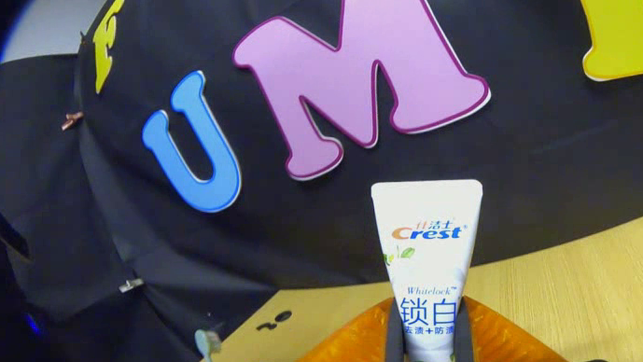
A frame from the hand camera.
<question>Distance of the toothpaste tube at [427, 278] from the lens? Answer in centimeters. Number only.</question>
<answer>10.8</answer>
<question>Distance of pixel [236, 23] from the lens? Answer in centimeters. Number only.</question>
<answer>45.0</answer>
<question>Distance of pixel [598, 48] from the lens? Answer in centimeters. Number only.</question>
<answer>23.0</answer>
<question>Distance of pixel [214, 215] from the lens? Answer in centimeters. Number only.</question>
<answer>70.1</answer>
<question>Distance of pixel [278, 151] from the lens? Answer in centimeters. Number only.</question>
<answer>53.3</answer>
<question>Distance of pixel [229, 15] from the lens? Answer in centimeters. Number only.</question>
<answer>44.8</answer>
